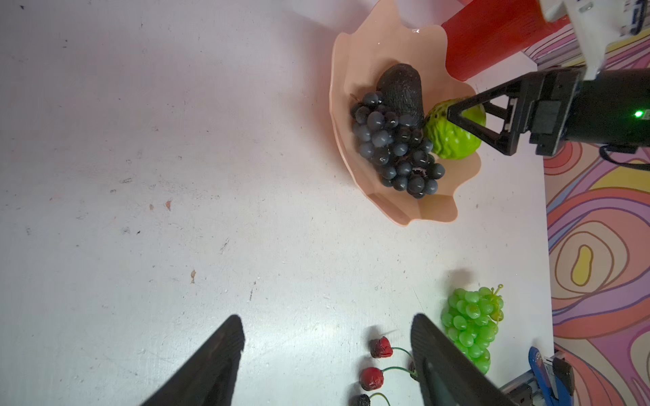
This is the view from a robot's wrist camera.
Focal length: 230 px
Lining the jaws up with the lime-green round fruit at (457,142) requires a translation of 0.16 metres to the right and 0.02 metres up.
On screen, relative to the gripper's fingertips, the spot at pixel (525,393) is lower.
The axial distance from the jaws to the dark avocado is 0.24 metres.
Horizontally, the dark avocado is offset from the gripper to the right.
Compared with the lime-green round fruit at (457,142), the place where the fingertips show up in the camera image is lower.
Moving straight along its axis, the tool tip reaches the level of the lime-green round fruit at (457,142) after 0.21 metres.
